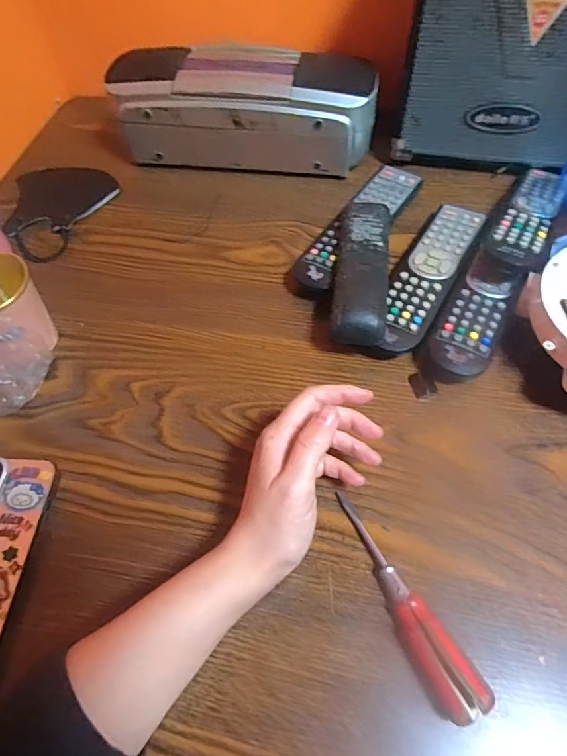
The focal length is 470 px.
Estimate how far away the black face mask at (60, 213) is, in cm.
52.5
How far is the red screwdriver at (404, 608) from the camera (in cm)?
28.9
